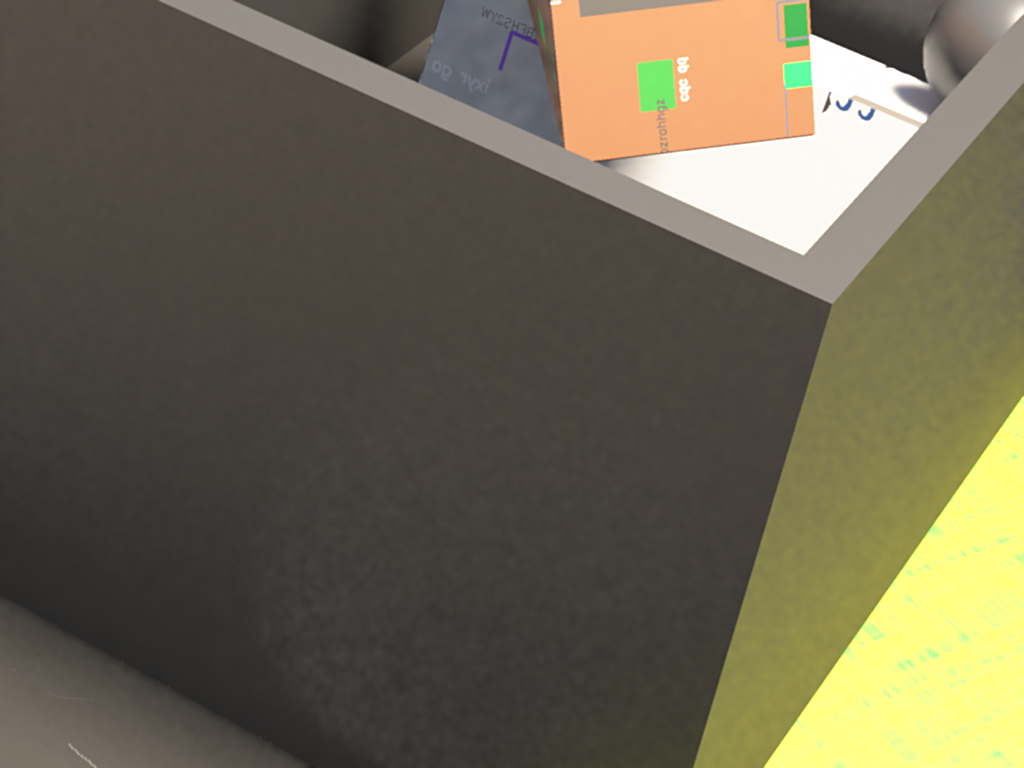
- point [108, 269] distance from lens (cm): 66
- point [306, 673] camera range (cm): 70
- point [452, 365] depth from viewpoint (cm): 62
